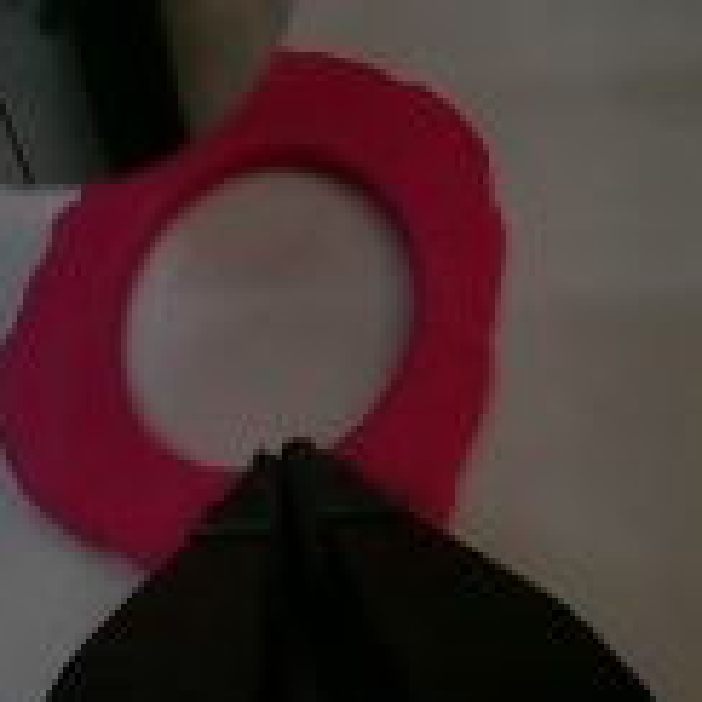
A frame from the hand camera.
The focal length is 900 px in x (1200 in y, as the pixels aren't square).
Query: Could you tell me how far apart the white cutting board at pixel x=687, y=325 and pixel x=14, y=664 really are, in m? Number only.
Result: 0.121
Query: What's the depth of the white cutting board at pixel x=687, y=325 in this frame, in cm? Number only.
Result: 15.9
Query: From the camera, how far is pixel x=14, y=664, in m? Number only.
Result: 0.143
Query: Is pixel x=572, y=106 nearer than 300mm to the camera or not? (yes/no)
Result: Yes
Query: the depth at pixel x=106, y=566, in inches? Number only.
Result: 5.9
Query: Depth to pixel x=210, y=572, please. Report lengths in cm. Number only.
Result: 10.7
